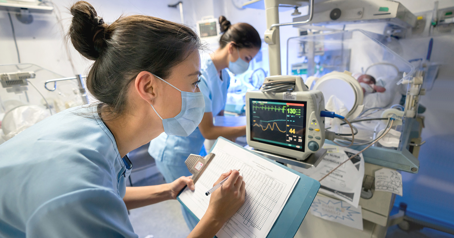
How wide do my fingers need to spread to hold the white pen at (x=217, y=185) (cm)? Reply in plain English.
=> Edge to edge, the white pen at (x=217, y=185) spans 0.9 cm.
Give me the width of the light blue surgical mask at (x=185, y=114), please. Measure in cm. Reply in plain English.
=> Width-wise, the light blue surgical mask at (x=185, y=114) comes in at 18.8 cm.
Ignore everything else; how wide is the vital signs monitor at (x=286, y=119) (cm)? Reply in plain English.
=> The width of the vital signs monitor at (x=286, y=119) is 26.0 cm.
